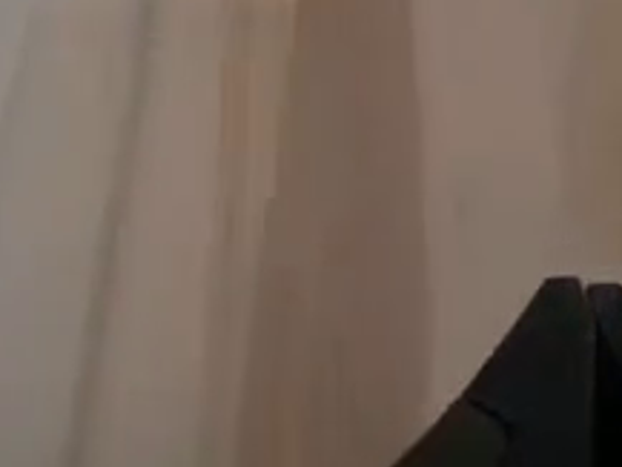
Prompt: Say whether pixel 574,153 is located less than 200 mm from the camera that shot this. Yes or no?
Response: Yes.

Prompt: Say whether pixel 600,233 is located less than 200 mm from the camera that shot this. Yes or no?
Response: Yes.

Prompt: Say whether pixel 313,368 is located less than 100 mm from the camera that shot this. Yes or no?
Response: No.

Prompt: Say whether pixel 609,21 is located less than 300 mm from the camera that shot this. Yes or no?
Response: Yes.

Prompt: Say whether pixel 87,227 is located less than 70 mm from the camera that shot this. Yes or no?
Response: No.

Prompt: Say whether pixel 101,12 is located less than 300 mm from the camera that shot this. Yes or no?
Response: Yes.

